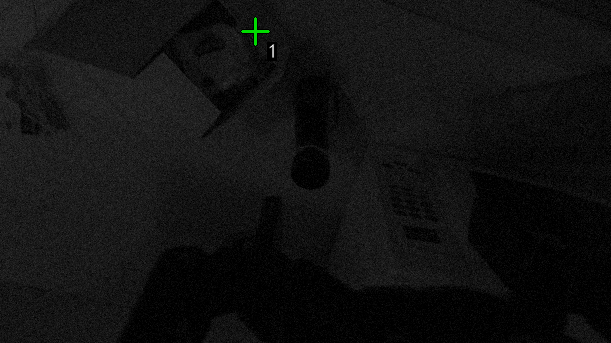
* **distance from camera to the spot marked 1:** 35 cm
